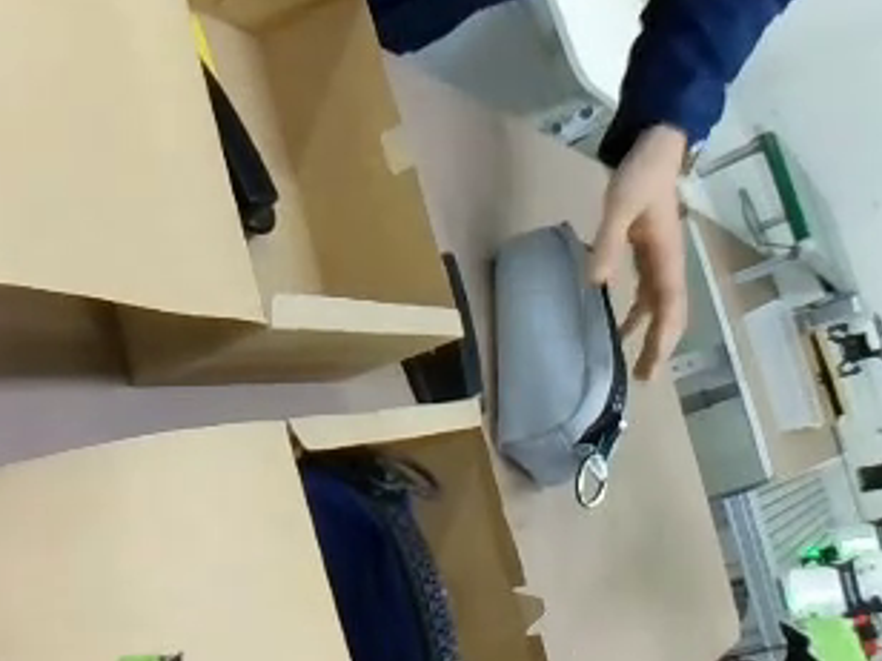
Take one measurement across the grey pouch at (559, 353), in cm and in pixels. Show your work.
Physical size ~ 20.6 cm
Edge pixels: (558, 227), (562, 482)
Apparent size = sqrt((562 - 558)**2 + (482 - 227)**2) = 255 px
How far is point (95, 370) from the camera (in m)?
0.455
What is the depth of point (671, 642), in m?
0.970
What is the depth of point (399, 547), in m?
0.462
